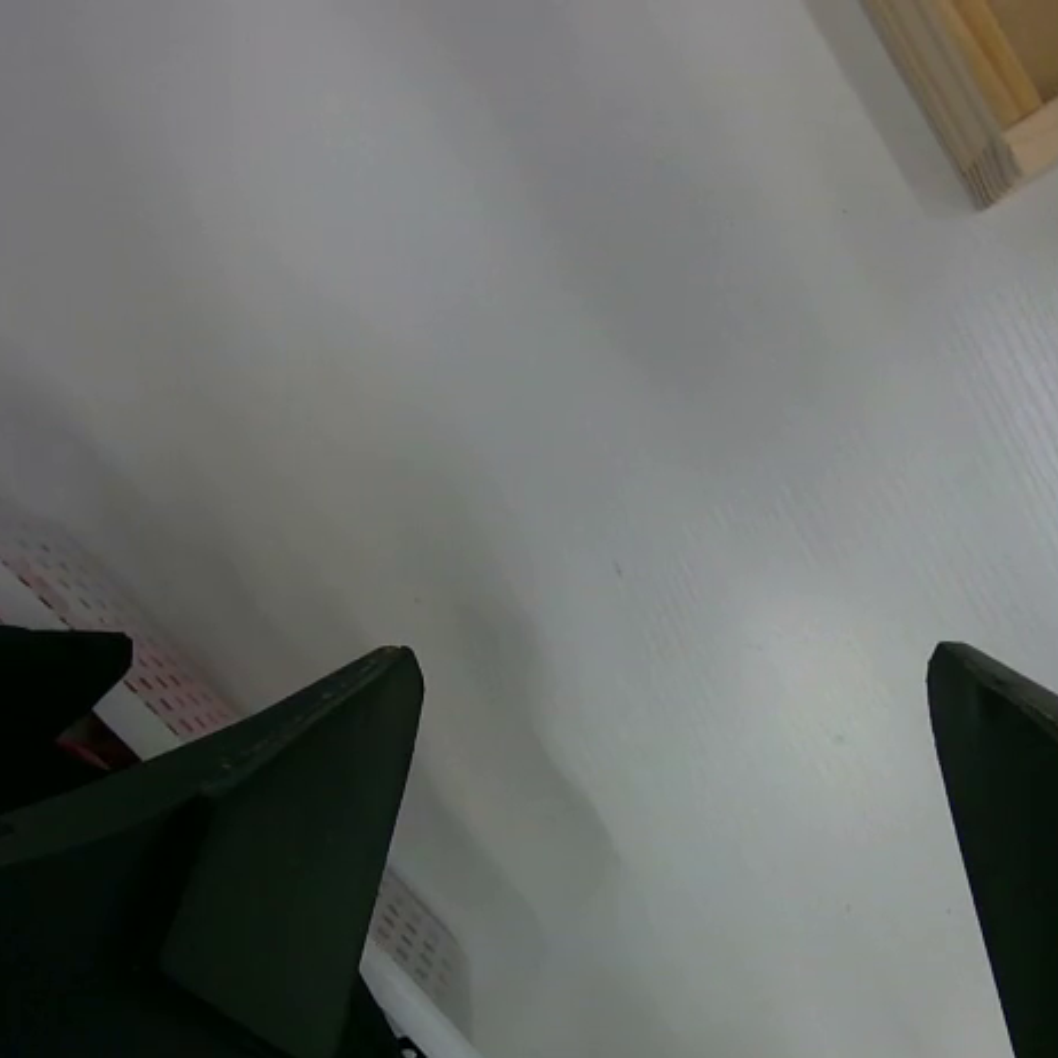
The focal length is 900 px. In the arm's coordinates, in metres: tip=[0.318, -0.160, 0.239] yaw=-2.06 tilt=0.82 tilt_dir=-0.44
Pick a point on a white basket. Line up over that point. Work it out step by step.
White basket: at (28, 573)
Where the gripper would land: (707, 571)
Offset right in the picture: about -0.236 m
Offset up in the picture: about 0.005 m
Picture right, in the arm's axes = (cos(yaw), sin(yaw)) = (cos(-2.06), sin(-2.06)) = (-0.470, -0.883)
Picture up, in the arm's axes = (-sin(yaw), cos(yaw)) = (0.883, -0.470)
Move = offset right * picture right + offset up * picture up = -0.236 * (-0.470, -0.883) + 0.005 * (0.883, -0.470) = (0.115, 0.206) m
Goal = tip + move = (0.318, -0.160) + (0.115, 0.206) = (0.433, 0.046) m
Distance to move = sqrt(0.115^2 + 0.206^2) = 0.236 m
Already lined up (within 0.02 m)? 0.236 >= 0.02, so no
